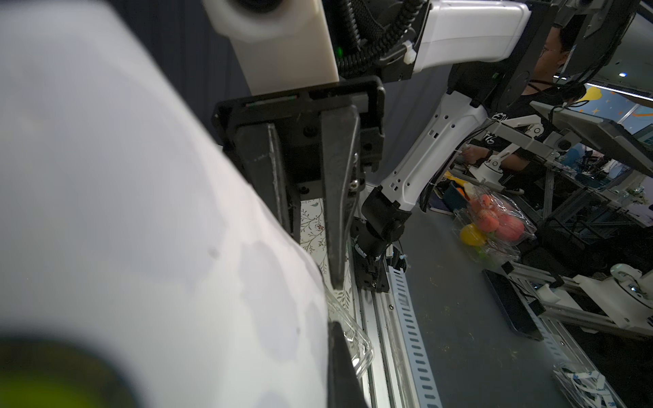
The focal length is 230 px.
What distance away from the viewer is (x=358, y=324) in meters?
0.389

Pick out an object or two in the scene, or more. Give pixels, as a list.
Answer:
- sheet (141, 211)

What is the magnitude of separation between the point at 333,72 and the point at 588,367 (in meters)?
0.798

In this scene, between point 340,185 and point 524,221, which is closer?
point 340,185

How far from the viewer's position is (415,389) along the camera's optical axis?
0.348 meters

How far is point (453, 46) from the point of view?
0.830ft

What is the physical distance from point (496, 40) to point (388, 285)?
40.4cm

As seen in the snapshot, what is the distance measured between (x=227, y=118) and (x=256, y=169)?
4.3cm

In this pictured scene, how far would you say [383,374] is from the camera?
35.1 cm

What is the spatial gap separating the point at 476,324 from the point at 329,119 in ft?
1.840

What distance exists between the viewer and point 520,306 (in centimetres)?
56.3

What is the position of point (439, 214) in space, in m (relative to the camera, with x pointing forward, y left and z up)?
(0.801, -0.395, -0.038)

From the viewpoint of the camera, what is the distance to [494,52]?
0.943ft

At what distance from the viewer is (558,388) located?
0.437m

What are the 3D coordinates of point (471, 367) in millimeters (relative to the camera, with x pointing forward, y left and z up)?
(407, -258, -275)

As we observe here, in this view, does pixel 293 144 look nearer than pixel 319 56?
No

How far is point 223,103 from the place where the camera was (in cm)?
13.0

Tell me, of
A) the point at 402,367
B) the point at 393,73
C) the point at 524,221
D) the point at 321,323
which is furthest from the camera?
the point at 524,221
